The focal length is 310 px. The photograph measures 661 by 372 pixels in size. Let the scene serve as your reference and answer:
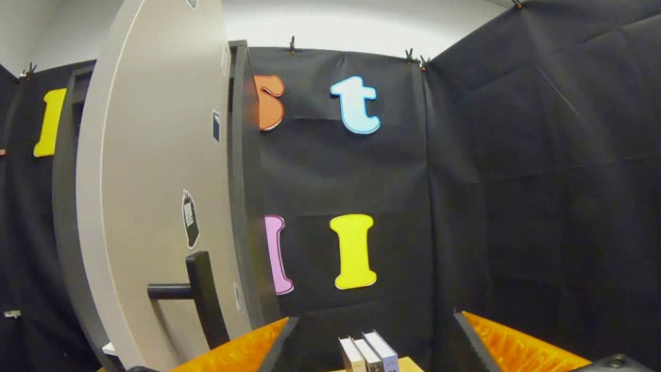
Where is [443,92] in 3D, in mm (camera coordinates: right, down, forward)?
(416, -404, 1025)

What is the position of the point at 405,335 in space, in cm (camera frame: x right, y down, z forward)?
(26.4, 64.2, 98.1)

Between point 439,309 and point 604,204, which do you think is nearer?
point 604,204

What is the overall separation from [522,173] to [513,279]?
0.34 m

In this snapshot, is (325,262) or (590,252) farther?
(325,262)

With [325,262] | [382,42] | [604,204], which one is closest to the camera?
[604,204]

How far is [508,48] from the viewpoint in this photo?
27.28 inches

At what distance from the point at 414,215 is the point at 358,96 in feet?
1.77

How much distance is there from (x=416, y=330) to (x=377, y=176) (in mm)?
686

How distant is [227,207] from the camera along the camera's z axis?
1.311 feet

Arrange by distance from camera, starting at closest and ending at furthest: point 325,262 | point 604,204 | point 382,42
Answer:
point 604,204 → point 325,262 → point 382,42

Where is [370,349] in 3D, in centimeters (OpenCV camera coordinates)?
(7.6, 40.8, 56.8)

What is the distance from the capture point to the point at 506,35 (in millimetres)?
689

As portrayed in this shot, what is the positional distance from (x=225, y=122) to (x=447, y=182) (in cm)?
81.2

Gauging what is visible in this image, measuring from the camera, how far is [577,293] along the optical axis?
0.48 metres

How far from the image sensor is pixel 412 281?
1.02 metres

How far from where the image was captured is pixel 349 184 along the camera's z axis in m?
1.02

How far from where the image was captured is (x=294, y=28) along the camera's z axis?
1.13 meters

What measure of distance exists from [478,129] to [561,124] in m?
0.31

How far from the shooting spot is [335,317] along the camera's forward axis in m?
0.95

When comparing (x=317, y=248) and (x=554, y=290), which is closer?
(x=554, y=290)

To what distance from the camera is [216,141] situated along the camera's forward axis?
364 mm

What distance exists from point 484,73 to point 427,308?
969 millimetres
